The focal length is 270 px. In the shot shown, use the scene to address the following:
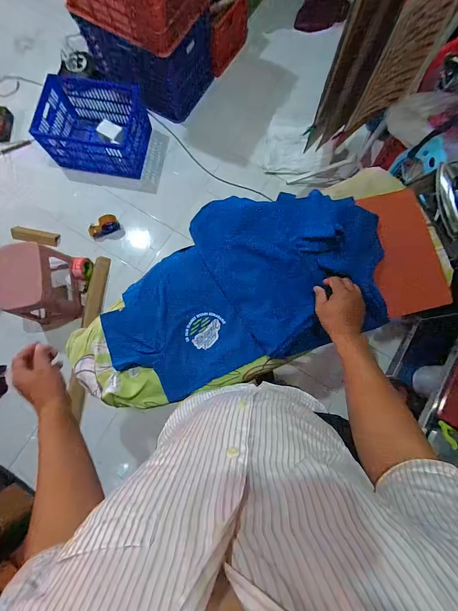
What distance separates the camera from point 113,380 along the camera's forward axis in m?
0.59

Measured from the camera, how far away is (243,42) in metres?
1.51

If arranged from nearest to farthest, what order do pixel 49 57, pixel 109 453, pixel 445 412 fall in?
1. pixel 445 412
2. pixel 109 453
3. pixel 49 57

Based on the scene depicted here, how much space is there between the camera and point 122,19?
1129 mm

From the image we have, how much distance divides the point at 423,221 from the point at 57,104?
1.67 m

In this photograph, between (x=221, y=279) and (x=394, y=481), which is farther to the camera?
(x=221, y=279)

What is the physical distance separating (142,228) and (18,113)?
3.018 feet

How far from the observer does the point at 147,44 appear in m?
1.21

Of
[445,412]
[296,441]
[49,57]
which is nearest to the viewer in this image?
[296,441]

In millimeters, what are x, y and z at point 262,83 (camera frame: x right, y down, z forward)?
(170, -1141, 1374)

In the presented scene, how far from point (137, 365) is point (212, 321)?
201 mm

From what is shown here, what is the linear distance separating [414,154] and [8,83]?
202.4 centimetres

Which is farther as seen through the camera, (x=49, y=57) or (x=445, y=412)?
(x=49, y=57)

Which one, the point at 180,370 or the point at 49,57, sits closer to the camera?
the point at 180,370

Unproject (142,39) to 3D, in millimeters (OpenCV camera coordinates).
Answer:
(-388, -1184, 1193)

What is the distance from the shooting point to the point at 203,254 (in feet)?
2.17

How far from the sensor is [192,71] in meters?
1.41

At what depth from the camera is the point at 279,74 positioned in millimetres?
1363

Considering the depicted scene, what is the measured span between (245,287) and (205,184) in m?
0.93

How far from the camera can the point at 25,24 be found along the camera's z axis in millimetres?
1509

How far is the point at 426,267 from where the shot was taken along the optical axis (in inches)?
27.42

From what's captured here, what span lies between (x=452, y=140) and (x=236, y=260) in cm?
94.8

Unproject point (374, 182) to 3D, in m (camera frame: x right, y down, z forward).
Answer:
(0.377, -0.319, 0.692)
